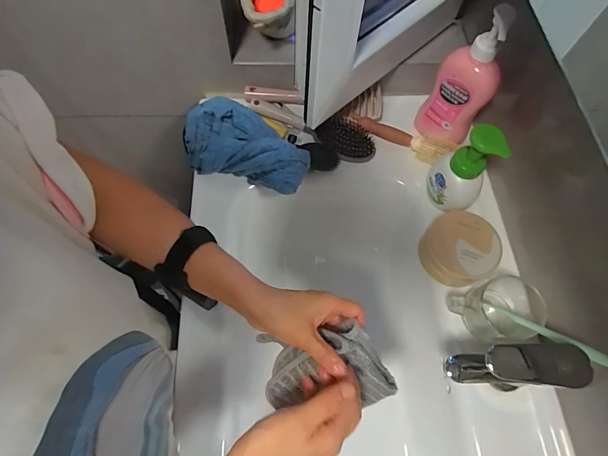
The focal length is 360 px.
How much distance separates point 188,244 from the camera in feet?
1.169

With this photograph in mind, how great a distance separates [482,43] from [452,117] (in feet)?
0.395

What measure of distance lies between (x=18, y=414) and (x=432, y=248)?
0.495 m

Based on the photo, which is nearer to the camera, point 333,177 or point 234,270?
point 234,270

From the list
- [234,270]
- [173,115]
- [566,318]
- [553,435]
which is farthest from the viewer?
[173,115]

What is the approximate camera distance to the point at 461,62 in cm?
51.9

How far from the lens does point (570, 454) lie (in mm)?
451

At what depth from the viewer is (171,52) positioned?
60.2 cm

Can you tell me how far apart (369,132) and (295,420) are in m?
0.493

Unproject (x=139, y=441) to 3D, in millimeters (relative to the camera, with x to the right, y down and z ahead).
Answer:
(-133, 172, 290)

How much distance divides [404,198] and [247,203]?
27.5 cm

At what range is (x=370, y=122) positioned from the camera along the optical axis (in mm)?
636

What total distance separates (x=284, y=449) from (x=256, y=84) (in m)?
0.571

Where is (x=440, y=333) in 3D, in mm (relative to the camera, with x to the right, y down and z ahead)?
(205, 158, 542)

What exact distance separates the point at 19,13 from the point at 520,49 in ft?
2.720

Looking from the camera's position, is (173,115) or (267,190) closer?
(267,190)

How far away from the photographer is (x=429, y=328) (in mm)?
562

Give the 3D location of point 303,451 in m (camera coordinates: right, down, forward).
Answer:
(0.000, 0.180, 0.290)

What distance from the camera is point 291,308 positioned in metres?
0.348

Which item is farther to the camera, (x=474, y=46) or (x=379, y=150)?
(x=379, y=150)

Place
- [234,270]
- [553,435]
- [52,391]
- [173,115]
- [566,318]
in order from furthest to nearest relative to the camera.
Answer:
[173,115], [566,318], [553,435], [234,270], [52,391]

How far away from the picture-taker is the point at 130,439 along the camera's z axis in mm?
278

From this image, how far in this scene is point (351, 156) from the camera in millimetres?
626
